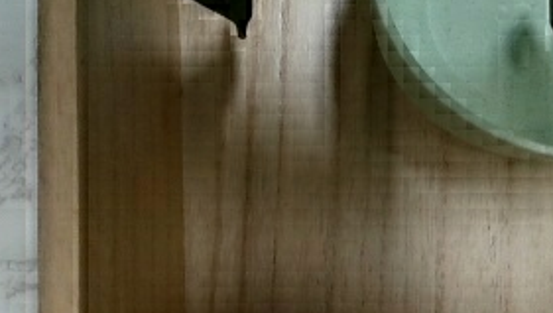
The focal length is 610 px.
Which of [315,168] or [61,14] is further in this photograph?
[315,168]

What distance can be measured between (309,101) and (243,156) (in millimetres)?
30

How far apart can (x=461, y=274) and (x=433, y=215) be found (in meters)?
0.021

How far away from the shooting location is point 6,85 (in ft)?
0.832

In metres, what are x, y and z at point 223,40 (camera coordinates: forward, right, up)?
(0.210, -0.018, 0.040)

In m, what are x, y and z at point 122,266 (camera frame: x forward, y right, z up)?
(0.149, -0.038, -0.027)

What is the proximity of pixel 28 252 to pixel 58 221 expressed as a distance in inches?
5.30

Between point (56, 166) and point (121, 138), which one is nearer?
point (56, 166)

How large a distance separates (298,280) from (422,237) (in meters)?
0.043

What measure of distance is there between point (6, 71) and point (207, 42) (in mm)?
98

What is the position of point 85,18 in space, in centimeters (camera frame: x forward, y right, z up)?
(13.5, -4.2, 3.0)

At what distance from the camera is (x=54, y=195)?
0.413ft

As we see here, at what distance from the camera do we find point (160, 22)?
191 mm

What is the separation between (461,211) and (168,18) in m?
0.115

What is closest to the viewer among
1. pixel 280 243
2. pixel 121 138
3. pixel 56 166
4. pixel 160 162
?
pixel 56 166

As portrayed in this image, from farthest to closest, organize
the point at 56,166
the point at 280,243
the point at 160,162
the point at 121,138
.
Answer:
the point at 280,243 → the point at 160,162 → the point at 121,138 → the point at 56,166

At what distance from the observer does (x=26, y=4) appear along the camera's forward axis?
0.839 ft

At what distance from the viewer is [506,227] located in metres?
0.197

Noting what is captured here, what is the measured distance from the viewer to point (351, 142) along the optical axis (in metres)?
0.204

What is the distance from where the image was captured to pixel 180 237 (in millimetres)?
199

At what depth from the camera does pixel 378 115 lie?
0.205 m

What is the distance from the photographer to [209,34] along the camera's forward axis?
21.1 centimetres
